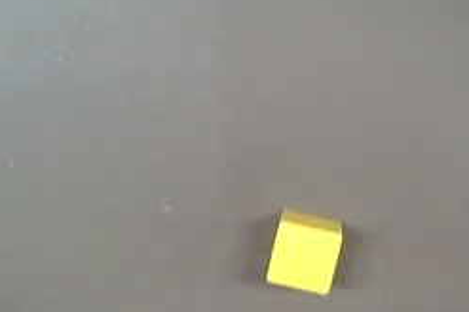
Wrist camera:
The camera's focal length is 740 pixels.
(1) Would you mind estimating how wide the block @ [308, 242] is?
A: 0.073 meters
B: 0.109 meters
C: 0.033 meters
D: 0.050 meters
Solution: D
